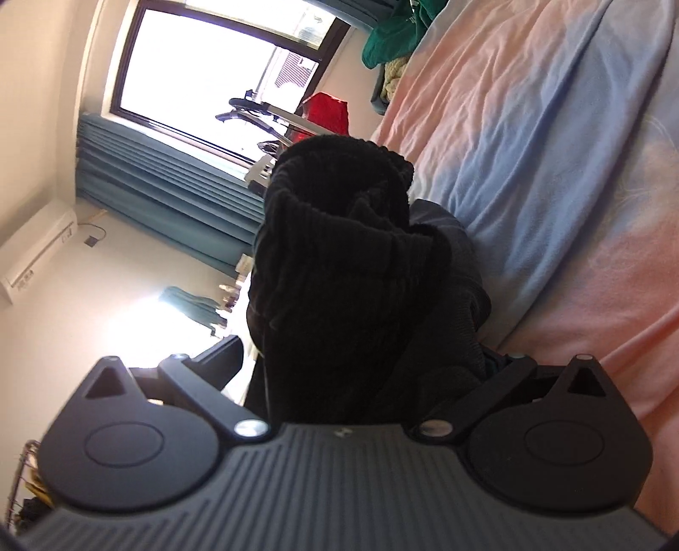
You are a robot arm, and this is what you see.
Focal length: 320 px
estimated depth of the spot at pixel [222, 99] (metres):
1.75
nearer the camera, the spot at pixel [175, 342] or the spot at pixel [521, 217]:
spot at pixel [521, 217]
farther target (the spot at pixel [216, 258], the spot at pixel [474, 244]):
spot at pixel [216, 258]
front-most of the spot at pixel [549, 93], the spot at pixel [84, 340]:
spot at pixel [549, 93]
measured distance the spot at pixel [474, 244] to the spot at pixel [84, 340] (metres):
1.96
